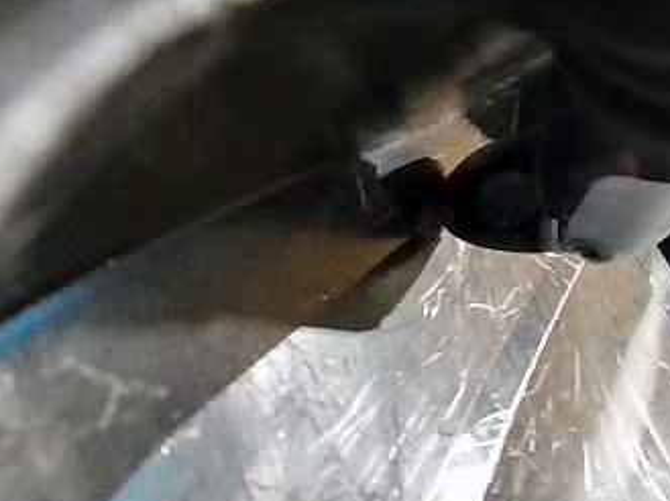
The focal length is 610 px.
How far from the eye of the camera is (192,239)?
90mm

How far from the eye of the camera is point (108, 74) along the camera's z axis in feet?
0.171

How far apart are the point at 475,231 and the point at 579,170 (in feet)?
0.110

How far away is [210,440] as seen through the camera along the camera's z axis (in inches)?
3.77

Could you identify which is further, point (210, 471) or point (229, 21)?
point (210, 471)

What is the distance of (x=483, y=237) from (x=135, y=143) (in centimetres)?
7.2

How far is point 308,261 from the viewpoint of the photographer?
0.116 metres

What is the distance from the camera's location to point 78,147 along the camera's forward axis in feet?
0.190

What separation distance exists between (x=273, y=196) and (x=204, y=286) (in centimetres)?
1.9

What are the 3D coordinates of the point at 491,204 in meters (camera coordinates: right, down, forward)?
(0.027, -0.008, 0.114)

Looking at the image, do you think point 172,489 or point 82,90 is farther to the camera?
point 172,489

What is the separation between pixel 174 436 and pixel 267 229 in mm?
37

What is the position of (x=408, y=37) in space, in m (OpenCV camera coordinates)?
(0.010, -0.030, 0.089)

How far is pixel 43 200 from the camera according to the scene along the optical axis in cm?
6.0

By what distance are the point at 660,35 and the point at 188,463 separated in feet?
0.260

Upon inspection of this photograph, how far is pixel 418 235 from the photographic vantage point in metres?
0.133

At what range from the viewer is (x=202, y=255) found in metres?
0.093

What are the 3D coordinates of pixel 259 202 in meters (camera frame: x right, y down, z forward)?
(-0.012, -0.008, 0.098)

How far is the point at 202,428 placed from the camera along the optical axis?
9.5 cm

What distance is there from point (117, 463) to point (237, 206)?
0.136ft
